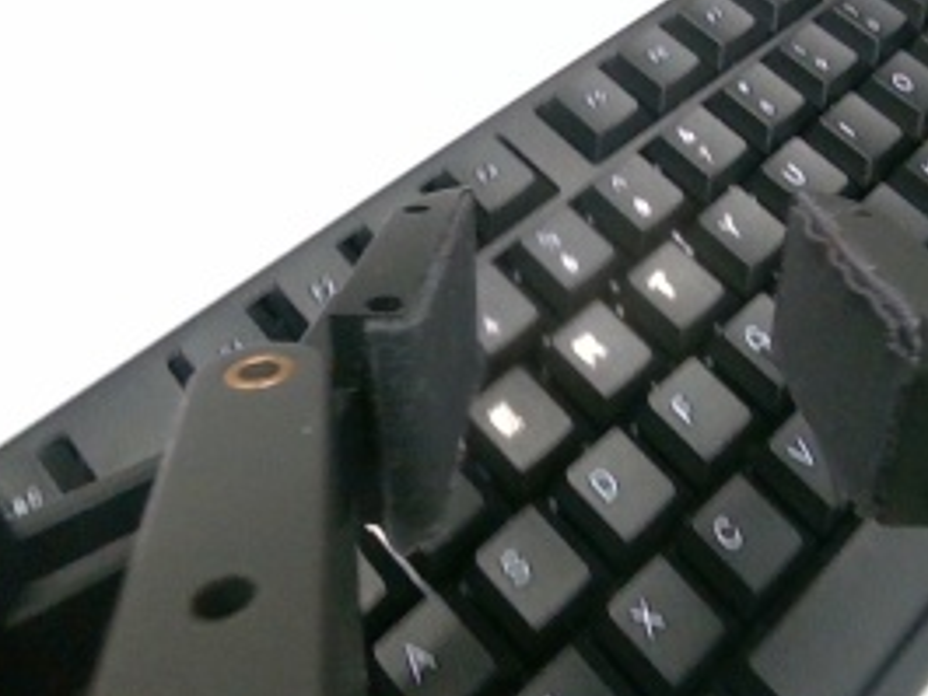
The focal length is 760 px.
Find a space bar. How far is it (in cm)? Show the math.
Pixel: (831, 641)
Opposite edges: (803, 592), (890, 657)
Size in pixels = √((890 − 803)² + (657 − 592)²) = 109 px
Physical size ≈ 1.6 cm
Depth = focal length × physical size / size in pixels = 760 × 1.6 / 109 = 11.2 cm
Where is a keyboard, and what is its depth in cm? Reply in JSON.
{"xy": [901, 64], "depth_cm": 16.6}
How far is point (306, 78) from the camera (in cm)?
18.3
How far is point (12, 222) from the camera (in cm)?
16.1
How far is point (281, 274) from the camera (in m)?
0.135
